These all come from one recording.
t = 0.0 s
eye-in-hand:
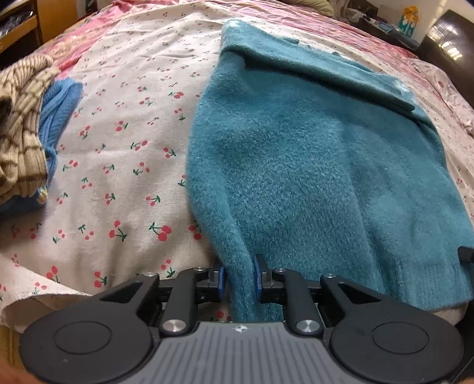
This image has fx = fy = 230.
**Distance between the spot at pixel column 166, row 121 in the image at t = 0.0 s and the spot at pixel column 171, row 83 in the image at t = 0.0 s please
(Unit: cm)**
8.0 centimetres

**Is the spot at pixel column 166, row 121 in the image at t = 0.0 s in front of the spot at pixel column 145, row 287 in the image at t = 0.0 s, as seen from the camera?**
no

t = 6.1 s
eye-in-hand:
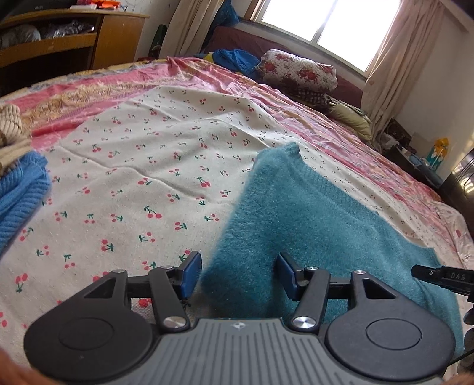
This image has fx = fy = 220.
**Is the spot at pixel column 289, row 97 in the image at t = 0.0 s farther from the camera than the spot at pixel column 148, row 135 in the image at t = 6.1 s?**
no

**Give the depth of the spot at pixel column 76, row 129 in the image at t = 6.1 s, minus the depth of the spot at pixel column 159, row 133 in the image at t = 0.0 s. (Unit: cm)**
4.7 centimetres

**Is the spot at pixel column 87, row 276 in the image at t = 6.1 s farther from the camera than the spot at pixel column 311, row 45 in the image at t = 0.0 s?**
no

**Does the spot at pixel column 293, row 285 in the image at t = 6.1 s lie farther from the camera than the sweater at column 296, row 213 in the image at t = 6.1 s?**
no

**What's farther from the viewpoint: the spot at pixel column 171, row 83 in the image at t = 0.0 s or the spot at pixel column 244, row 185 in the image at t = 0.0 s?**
the spot at pixel column 171, row 83 in the image at t = 0.0 s

